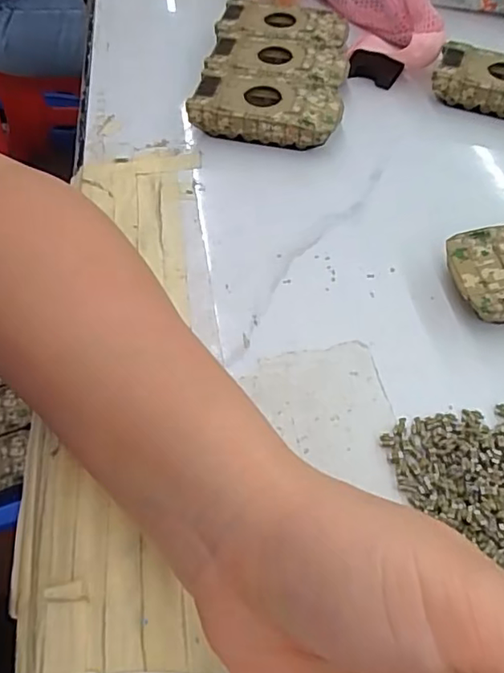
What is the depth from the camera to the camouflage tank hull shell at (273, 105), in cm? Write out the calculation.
Edge pixels: (188, 98), (340, 121)
Real span across the view ≈ 10.3 cm
Span in the image = sqrt((340 - 188)^2 + (121 - 98)^2) = 154 px
Focal length ≈ 570 px
Distance = focal length * real span / span in the image = 570 * 10.3 / 154 = 38.1 cm
